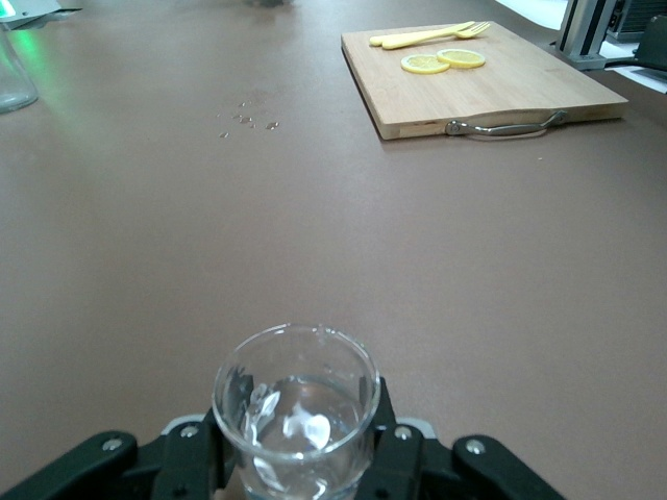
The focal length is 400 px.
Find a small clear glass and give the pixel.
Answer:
(295, 400)

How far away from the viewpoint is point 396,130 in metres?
0.372

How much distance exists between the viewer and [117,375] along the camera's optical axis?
203 millimetres

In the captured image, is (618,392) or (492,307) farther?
(492,307)

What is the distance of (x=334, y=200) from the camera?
0.309 m

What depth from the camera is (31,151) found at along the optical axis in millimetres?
404

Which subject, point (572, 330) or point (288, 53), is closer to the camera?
point (572, 330)

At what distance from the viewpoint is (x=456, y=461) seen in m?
0.106

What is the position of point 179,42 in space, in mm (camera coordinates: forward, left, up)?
(691, 270, 362)

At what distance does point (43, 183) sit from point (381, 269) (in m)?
0.314

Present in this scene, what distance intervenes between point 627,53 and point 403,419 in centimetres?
62.7

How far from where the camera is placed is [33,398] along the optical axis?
0.644ft

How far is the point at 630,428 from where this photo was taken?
0.558 feet

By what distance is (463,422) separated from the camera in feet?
0.578

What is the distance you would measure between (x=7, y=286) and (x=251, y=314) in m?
0.166

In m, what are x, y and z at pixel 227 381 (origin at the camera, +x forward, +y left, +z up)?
(0.133, 0.036, -0.043)

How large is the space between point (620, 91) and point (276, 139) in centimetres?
37.7

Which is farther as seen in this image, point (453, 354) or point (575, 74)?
point (575, 74)
